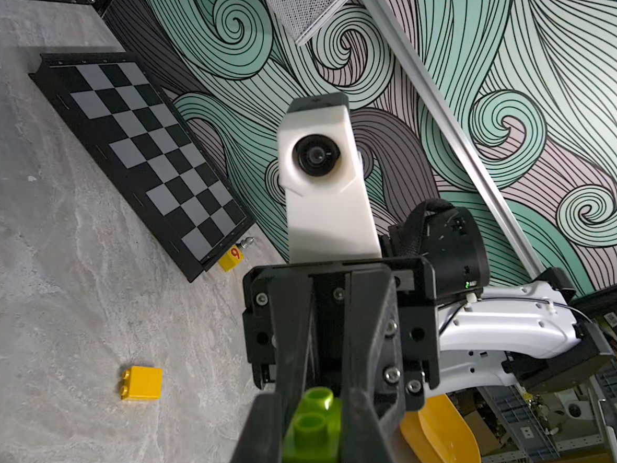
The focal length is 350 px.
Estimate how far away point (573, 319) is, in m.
0.37
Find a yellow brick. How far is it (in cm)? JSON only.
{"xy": [142, 380], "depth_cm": 40.9}
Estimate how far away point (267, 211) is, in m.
0.81
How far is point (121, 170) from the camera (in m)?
0.50
